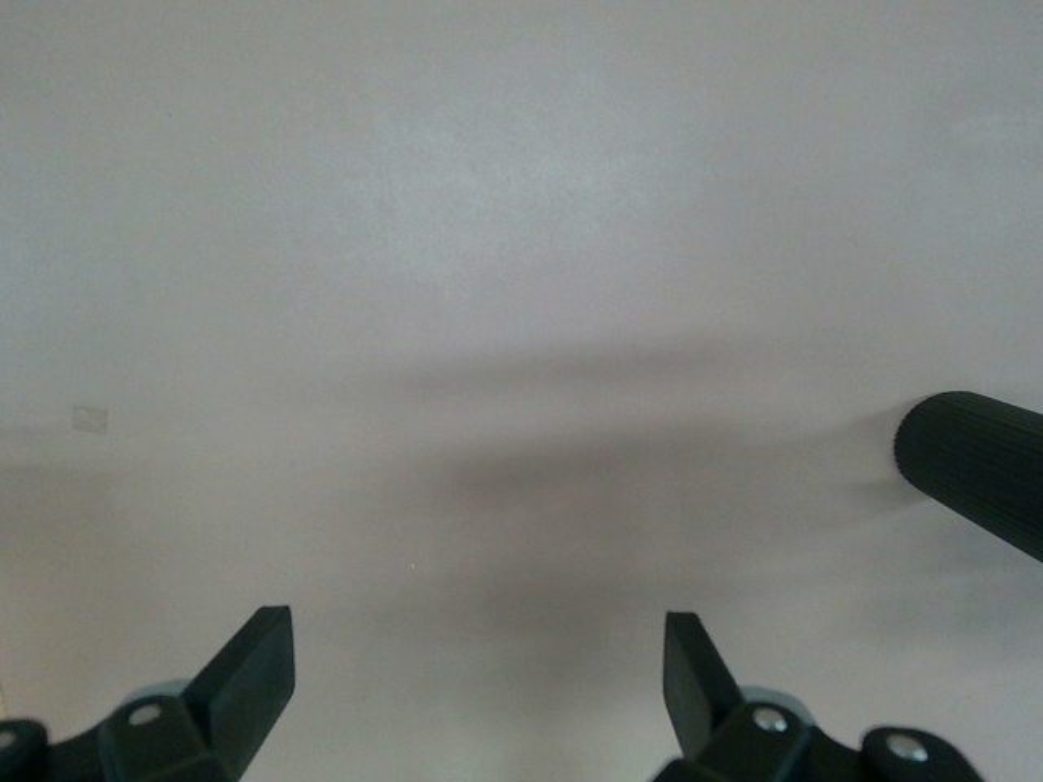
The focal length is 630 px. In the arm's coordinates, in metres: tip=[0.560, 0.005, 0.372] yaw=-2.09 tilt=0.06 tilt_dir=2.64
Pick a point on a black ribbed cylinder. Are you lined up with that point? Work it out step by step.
Black ribbed cylinder: at (978, 465)
Spot straight below the gripper: (507, 386)
Offset right in the image ≈ 0.334 m
Offset up in the image ≈ -0.046 m
Image right, in the arm's axes = (cos(yaw), sin(yaw)) = (cos(-2.09), sin(-2.09)) = (-0.496, -0.868)
Image up, in the arm's axes = (-sin(yaw), cos(yaw)) = (0.868, -0.496)
Move = offset right × image right + offset up × image up = 0.334 × (-0.496, -0.868) + (-0.046) × (0.868, -0.496) = (-0.206, -0.267) m
Goal = tip + move = (0.560, 0.005) + (-0.206, -0.267) = (0.354, -0.262) m
Distance to move = √((-0.206)² + (-0.267)²) = 0.337 m
Lined up (within 0.02 m)? 0.337 ≥ 0.02, so no
